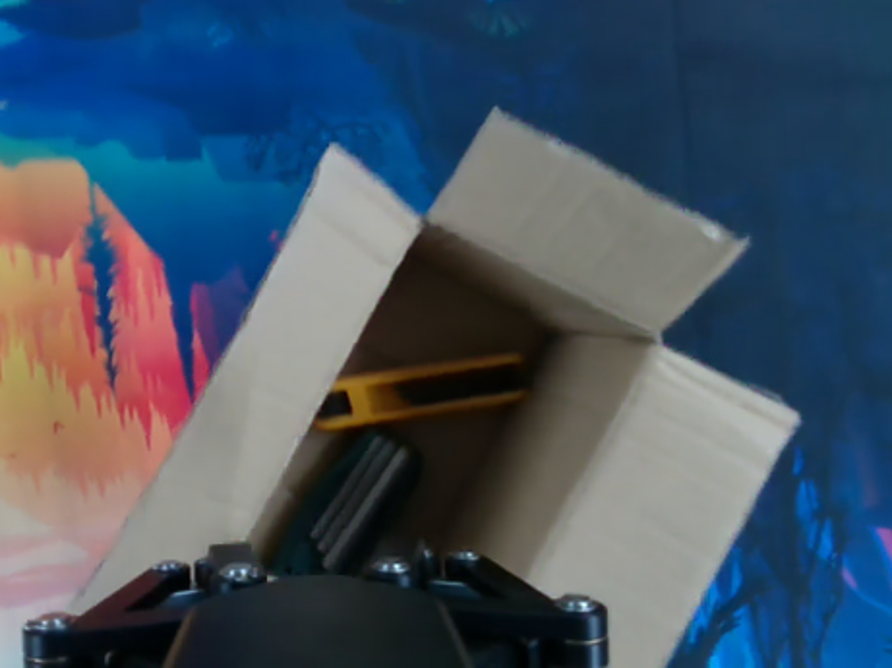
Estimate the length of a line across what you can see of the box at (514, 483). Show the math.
True size ≈ 19.8 cm
Endpoints: (238, 332), (705, 588)
Size in the image = √((705 − 238)² + (588 − 332)²) = 533 px
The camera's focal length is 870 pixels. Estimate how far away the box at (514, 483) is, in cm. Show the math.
Depth = focal length × true size / size in the image = 870 × 19.8 / 533 = 32.3 cm
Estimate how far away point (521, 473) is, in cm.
41.4
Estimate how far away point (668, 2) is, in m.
0.492
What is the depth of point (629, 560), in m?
0.338
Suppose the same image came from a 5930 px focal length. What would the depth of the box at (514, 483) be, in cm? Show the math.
Depth = focal length × true size / size in the image = 5930 × 19.8 / 533 = 220.3 cm
